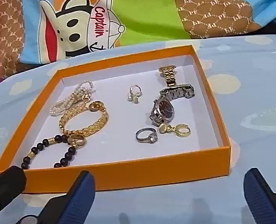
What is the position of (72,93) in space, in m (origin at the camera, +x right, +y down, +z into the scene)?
(-0.087, -0.024, 0.307)

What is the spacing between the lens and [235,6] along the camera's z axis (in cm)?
39.8

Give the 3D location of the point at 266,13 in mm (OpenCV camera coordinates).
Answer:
(247, -197, 387)

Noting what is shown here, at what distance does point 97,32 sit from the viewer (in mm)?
490

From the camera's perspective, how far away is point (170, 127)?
22.4 centimetres

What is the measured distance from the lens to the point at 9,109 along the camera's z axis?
0.350 meters

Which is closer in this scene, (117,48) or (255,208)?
(255,208)

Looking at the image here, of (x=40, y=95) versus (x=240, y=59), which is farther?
(x=240, y=59)

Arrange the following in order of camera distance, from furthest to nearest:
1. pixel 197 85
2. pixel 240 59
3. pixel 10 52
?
1. pixel 10 52
2. pixel 240 59
3. pixel 197 85

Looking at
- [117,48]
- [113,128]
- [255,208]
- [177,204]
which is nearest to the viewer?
[255,208]

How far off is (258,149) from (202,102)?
89 mm

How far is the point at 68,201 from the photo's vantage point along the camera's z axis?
87 millimetres

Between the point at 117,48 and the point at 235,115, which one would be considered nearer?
the point at 235,115

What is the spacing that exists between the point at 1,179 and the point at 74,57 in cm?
37.3

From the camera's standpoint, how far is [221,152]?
0.153 m

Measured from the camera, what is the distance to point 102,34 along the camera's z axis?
0.488 m

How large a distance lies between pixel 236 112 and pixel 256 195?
148mm

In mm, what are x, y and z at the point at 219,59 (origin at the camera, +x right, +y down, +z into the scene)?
(118, -77, 326)

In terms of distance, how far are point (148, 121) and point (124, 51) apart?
21.3cm

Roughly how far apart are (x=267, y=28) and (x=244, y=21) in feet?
0.188

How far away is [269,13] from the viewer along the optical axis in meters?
0.384

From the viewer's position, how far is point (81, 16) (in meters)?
0.495

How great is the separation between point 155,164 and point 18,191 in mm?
97
